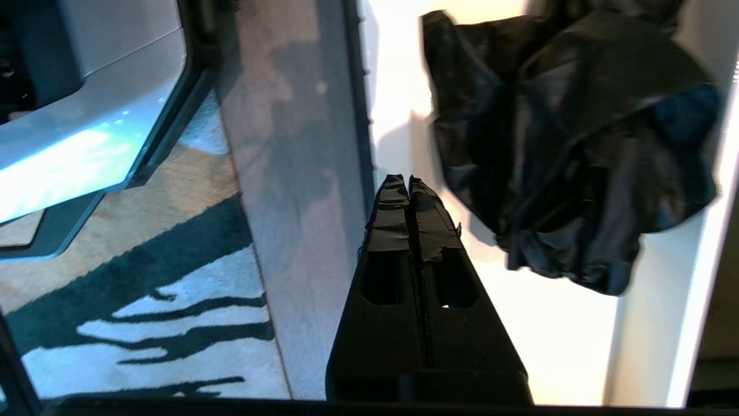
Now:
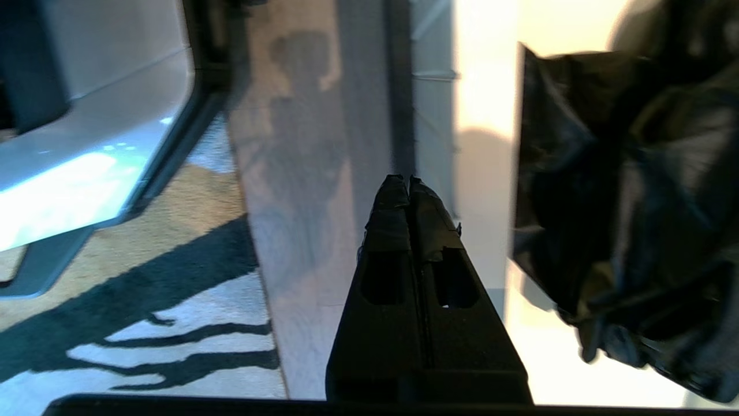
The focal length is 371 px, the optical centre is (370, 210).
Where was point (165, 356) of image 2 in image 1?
[168, 330]
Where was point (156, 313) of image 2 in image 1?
[158, 289]
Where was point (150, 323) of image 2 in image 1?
[153, 298]
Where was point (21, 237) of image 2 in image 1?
[41, 202]
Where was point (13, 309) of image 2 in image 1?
[26, 288]
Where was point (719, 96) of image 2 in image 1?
[571, 39]
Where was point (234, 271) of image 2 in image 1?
[230, 247]
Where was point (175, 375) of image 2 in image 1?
[177, 349]
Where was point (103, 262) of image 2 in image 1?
[108, 241]
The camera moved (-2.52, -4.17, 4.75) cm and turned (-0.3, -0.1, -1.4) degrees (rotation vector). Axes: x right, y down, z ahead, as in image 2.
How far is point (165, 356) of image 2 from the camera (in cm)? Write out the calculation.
In image 1: (168, 330)
Lens distortion: small
Without the rotation = (168, 330) rotated by (0.3, 0.1, 1.4) degrees = (166, 323)
Parallax in y = 323 - 356 = -33 px
Pixels from centre = 323 - 210 = 113 px
Depth = (focal length * move down - pixels from centre * move ahead) / parallax = (371 * (-4.17) - 113 * 4.75) / (-33) = (-1547.07 - 536.75) / (-33) = -2083.82 / (-33) = 63.1 cm
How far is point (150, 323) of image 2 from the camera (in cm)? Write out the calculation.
In image 1: (153, 298)
Lens distortion: small
Without the rotation = (153, 298) rotated by (0.3, 0.1, 1.4) degrees = (152, 291)
Parallax in y = 291 - 323 = -32 px
Pixels from centre = 291 - 210 = 81 px
Depth = (focal length * move down - pixels from centre * move ahead) / parallax = (371 * (-4.17) - 81 * 4.75) / (-32) = (-1547.07 - 384.75) / (-32) = -1931.82 / (-32) = 60.4 cm
